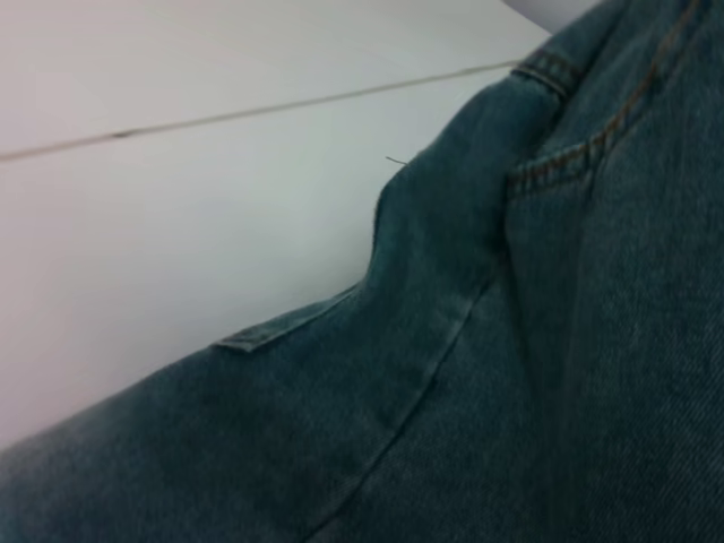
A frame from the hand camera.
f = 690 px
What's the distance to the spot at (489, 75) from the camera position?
I'd estimate 0.528 meters.
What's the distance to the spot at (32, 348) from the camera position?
I'd estimate 0.233 meters.
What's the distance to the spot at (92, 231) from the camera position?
I'd estimate 0.281 meters.
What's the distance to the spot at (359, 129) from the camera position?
I'd estimate 0.408 meters.
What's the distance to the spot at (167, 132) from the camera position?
I'd estimate 0.346 meters.
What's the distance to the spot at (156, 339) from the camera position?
I'd estimate 0.252 meters.
